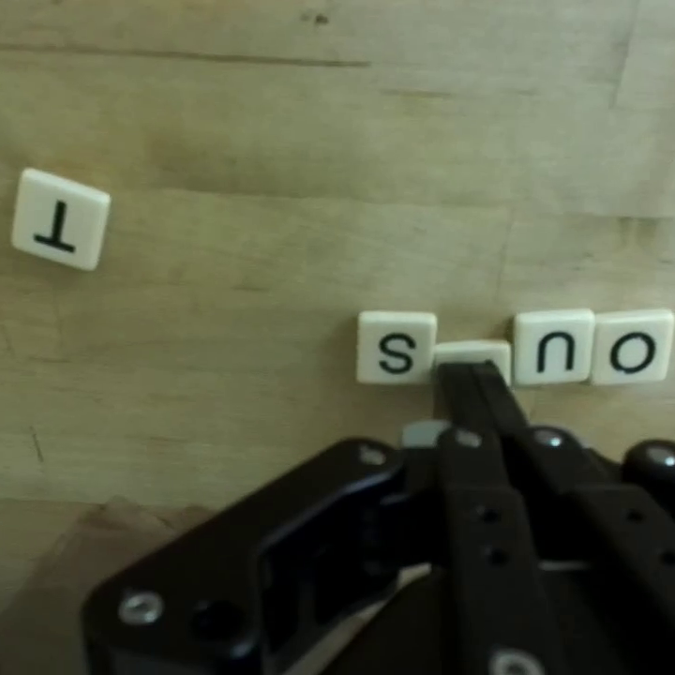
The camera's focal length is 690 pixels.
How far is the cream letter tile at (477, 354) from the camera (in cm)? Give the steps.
Actual size ≈ 1.9 cm
Endpoints: (437, 343), (511, 364)
Apparent size = √((511 − 437)² + (364 − 343)²) = 77 px
Distance = focal length × actual size / apparent size = 690 × 1.9 / 77 = 17.0 cm
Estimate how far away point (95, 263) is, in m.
0.158
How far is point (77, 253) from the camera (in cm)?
15.5
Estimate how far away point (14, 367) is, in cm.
17.5
